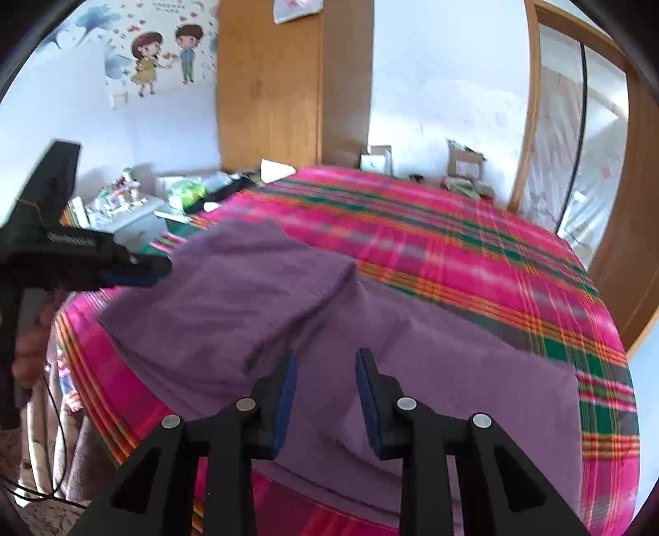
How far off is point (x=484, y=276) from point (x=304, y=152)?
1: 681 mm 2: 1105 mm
2
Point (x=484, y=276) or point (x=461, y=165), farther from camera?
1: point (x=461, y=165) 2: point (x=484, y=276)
1
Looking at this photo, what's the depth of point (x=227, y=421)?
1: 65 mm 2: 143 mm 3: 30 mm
1
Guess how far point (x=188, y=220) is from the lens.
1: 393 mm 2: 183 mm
1
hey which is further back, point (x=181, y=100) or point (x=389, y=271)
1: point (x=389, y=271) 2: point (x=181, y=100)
2
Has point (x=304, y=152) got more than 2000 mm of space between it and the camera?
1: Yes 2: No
2
